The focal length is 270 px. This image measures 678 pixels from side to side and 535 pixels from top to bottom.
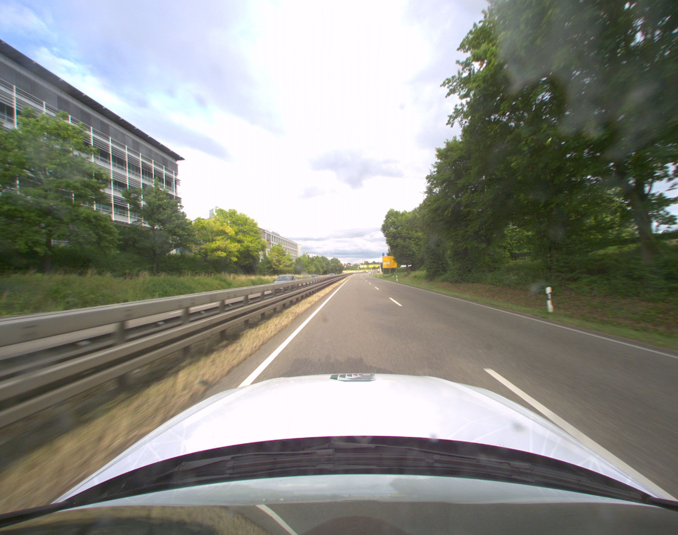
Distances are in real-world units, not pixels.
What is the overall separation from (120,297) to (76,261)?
1103 centimetres

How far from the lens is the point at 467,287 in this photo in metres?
23.4

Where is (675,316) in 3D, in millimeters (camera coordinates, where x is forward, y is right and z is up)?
(7894, 10260, -1462)

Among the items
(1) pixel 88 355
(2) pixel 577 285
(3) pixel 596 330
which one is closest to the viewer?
(1) pixel 88 355

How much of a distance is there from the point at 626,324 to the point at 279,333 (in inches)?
429

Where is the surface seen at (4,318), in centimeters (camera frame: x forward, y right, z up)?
(257, -300, -45)

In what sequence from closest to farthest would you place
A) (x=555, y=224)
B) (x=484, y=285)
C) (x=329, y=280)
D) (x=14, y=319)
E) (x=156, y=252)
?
1. (x=14, y=319)
2. (x=555, y=224)
3. (x=484, y=285)
4. (x=329, y=280)
5. (x=156, y=252)

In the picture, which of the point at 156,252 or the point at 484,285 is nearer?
the point at 484,285

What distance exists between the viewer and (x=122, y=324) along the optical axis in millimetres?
3611

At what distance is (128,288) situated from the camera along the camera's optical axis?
20061mm

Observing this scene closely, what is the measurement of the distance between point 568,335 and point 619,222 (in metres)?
7.06

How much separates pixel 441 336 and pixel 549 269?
12809 mm

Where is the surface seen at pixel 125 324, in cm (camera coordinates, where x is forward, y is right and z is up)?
(361, -274, -73)

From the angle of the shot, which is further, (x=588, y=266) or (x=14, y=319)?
(x=588, y=266)

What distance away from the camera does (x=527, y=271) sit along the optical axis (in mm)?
15843

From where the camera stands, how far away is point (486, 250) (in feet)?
75.3

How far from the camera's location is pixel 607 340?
5596 millimetres

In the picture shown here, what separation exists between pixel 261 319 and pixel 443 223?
825 inches

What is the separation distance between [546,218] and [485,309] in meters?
9.38

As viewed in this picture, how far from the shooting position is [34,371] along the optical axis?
263 centimetres

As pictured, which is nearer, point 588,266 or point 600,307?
point 600,307

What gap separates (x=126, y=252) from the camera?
3138cm

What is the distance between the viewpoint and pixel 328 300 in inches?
592
